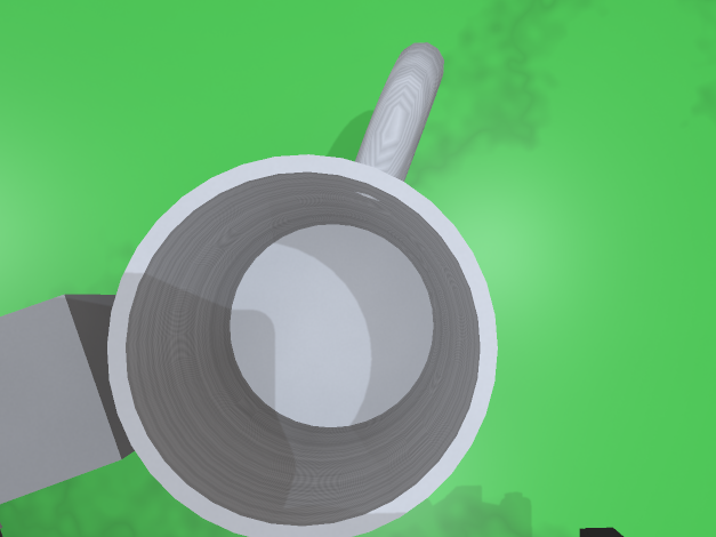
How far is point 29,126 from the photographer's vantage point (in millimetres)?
207

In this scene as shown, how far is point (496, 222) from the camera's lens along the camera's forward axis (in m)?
0.203

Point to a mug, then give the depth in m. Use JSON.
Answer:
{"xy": [307, 336], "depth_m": 0.199}

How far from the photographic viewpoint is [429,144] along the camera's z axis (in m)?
0.204

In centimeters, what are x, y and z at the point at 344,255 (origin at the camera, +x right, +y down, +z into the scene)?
(-0.4, -0.4, 19.9)

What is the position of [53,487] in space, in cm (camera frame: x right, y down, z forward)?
(-8.8, 6.4, 20.2)

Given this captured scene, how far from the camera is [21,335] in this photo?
0.163 meters

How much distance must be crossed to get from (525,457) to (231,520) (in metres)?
0.113

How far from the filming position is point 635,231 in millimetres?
202

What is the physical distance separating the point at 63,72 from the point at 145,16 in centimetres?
3.0

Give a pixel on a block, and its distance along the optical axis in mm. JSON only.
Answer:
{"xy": [19, 403], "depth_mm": 162}

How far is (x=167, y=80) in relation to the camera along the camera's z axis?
0.677 feet

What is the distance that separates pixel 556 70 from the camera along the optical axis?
0.205 m

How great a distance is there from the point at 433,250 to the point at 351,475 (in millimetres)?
50

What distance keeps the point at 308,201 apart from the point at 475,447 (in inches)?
3.81

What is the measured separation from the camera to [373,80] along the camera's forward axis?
8.09 inches

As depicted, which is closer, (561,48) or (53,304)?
(53,304)
